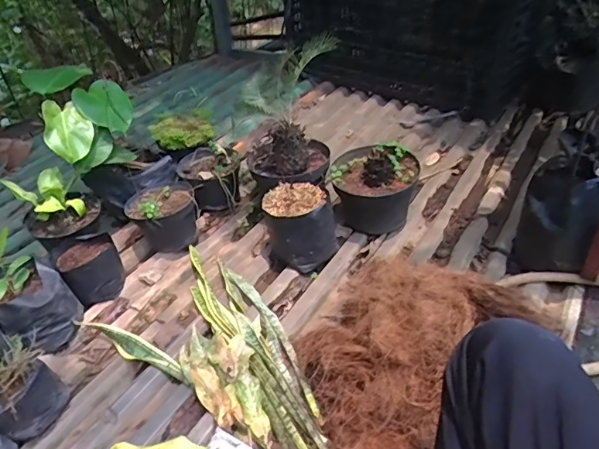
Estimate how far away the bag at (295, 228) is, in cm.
112.4
